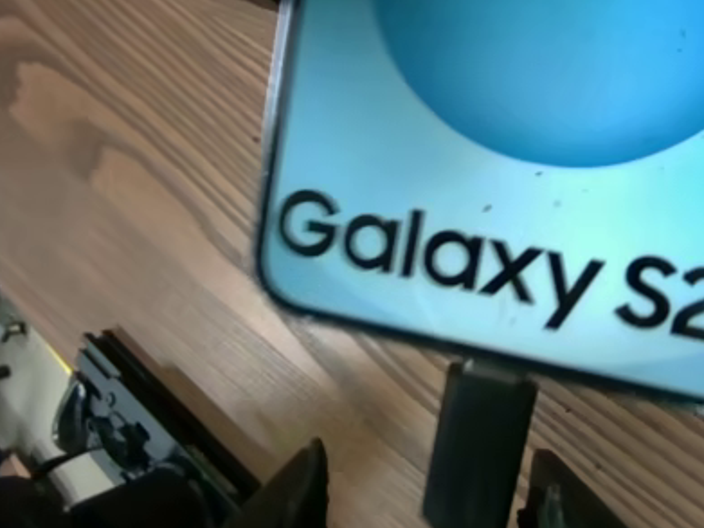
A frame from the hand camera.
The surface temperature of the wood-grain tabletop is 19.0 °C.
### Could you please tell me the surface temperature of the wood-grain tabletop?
The surface temperature of the wood-grain tabletop is 19.0 °C.

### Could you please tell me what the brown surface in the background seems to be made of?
It seems to be made of wood, or a material with a wood-grain finish.

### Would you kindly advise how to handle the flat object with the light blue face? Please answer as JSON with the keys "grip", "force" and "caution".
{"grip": "hold it by its edges", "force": "gentle", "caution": "avoid pressing on or scratching the blue face"}

### Depth to the phone at <580, 119>, please. Answer in meters. Format: JSON
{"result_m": 0.066}

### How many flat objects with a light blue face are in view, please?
There is one flat object with a light blue face in view.

